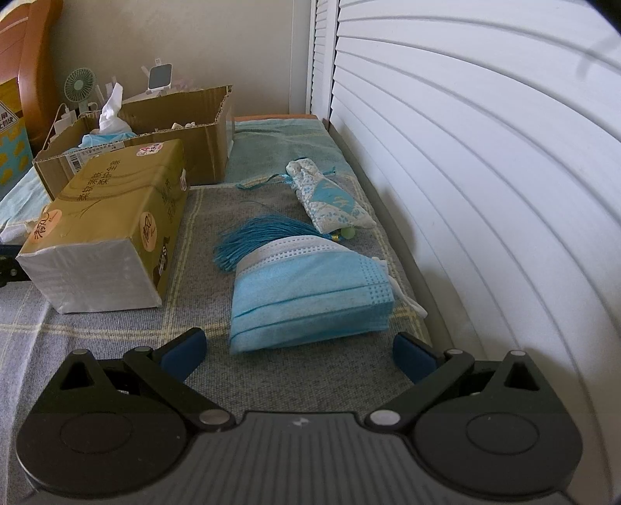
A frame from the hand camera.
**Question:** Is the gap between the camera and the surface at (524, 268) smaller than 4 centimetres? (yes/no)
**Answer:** no

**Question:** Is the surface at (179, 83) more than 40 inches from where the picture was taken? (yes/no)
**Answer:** no

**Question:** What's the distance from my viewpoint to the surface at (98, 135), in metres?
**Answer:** 0.238 metres

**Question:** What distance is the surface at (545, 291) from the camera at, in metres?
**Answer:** 0.089 metres

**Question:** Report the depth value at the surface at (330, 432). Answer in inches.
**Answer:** 2.0 inches

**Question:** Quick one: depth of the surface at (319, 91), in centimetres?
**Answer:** 68.2 centimetres

